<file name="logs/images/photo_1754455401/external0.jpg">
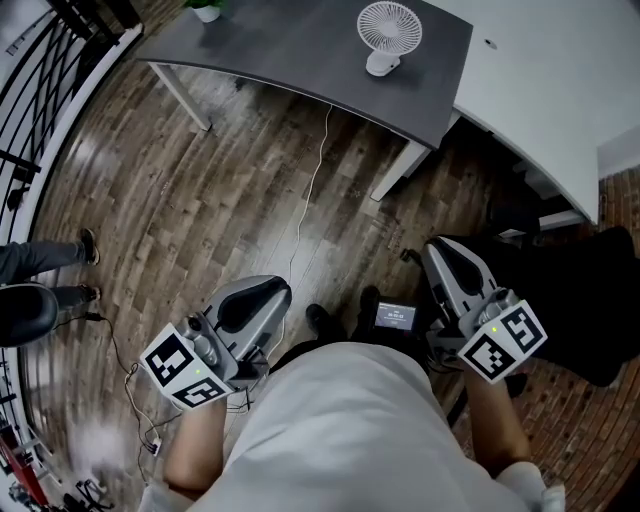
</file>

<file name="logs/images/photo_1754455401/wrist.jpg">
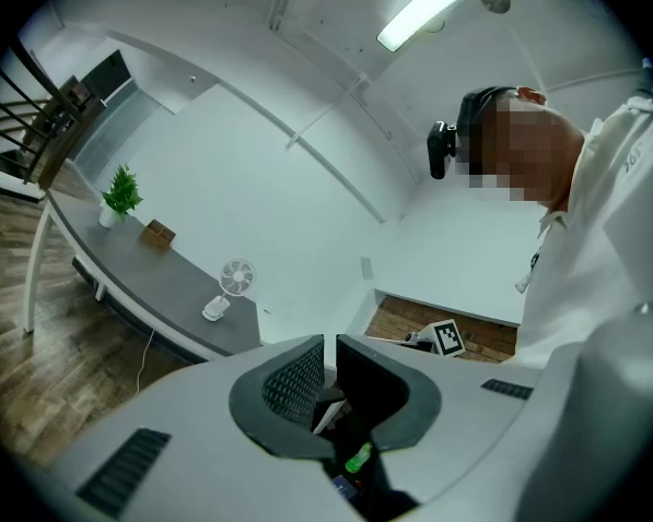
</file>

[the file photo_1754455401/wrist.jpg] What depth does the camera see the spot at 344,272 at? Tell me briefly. 5.3 ft.
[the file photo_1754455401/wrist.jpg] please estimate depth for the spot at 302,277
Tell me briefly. Looks like 4.7 ft.
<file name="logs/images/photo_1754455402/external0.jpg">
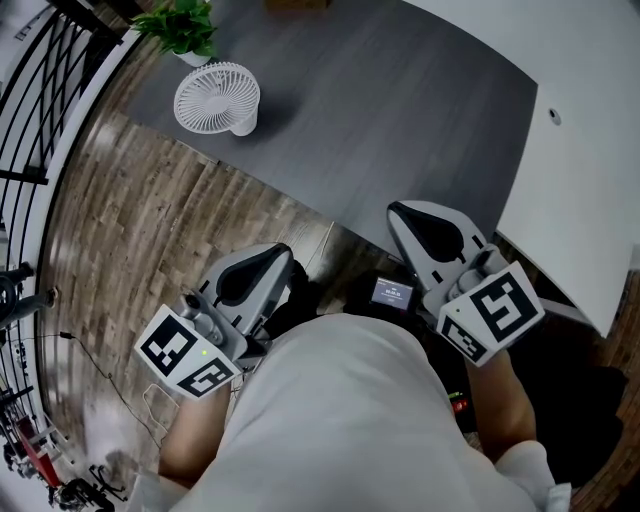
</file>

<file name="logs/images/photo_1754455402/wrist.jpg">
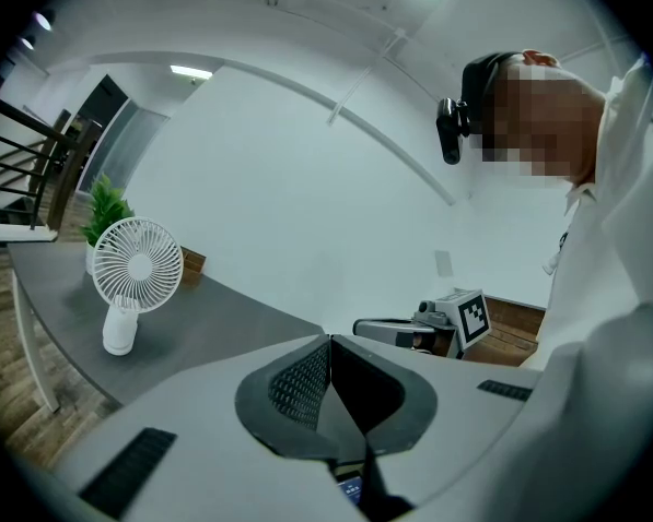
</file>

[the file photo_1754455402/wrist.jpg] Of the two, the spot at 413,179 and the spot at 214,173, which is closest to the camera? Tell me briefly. The spot at 214,173, it seems.
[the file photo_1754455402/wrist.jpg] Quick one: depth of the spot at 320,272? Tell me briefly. That's 3.3 ft.
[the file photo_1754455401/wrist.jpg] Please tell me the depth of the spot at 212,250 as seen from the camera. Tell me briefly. Estimated at 3.7 ft.
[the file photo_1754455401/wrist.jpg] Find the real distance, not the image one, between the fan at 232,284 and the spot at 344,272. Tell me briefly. Best guess: 3.8 ft.
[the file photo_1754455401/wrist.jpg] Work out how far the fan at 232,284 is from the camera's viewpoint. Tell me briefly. 1.9 ft.
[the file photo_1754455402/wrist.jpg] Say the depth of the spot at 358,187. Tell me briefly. About 3.4 ft.
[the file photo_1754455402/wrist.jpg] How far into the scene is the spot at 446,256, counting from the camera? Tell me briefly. Close to 3.7 ft.
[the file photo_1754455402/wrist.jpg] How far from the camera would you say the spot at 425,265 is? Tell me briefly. Roughly 4.0 ft from the viewpoint.
